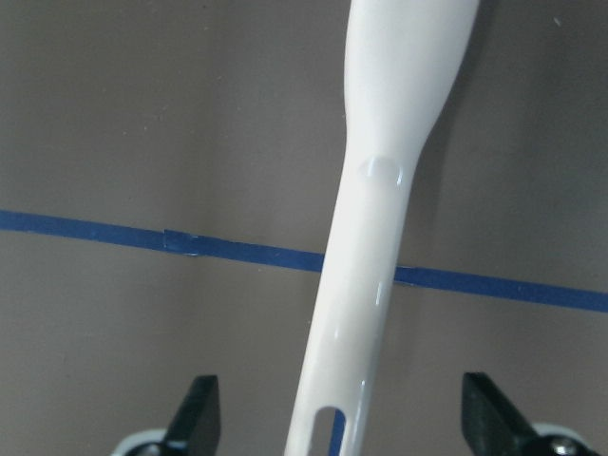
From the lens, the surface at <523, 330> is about 22 cm away.
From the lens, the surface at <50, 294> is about 23 cm away.
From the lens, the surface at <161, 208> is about 21 cm away.
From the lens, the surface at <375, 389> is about 23 cm away.
